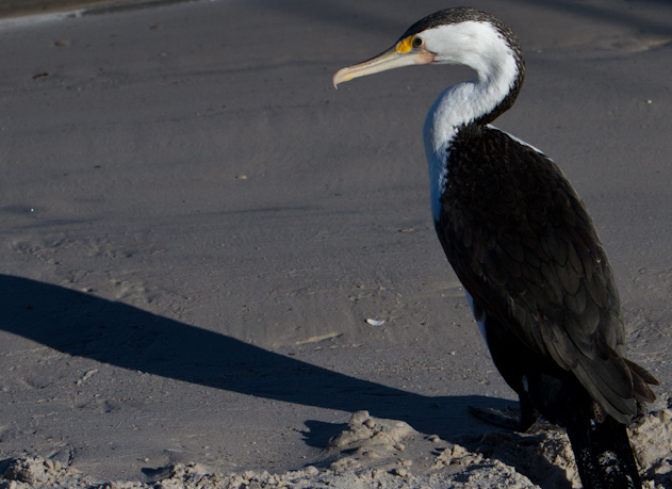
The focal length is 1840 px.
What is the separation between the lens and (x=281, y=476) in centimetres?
609

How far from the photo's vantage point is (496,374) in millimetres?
7952

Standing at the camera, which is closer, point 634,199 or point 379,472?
point 379,472

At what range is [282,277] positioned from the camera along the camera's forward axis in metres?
9.23

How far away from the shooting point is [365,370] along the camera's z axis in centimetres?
793

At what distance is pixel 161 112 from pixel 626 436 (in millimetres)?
7374

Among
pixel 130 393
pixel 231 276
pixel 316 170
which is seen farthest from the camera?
pixel 316 170

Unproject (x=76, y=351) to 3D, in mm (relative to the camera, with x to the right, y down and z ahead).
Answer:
(-1166, 478, 8241)

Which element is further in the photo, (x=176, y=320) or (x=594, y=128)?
(x=594, y=128)

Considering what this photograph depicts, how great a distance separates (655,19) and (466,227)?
9.00 meters

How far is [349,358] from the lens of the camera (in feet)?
26.5

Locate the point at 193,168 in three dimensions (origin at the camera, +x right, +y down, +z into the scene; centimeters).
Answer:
(-89, -47, 1150)

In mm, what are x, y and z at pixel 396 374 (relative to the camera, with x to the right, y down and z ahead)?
(260, 556, 7854)

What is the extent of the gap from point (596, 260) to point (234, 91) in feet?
23.7

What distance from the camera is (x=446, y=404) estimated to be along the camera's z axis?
748cm

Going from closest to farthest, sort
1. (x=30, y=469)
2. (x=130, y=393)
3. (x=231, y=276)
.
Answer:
(x=30, y=469), (x=130, y=393), (x=231, y=276)

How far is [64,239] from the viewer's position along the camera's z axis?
994 centimetres

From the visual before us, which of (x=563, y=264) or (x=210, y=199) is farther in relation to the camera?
(x=210, y=199)

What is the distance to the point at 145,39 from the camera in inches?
616

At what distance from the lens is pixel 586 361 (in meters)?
6.09

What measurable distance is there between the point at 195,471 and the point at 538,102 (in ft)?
22.8

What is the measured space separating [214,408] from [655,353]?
76.1 inches

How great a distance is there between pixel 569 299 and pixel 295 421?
1408 mm
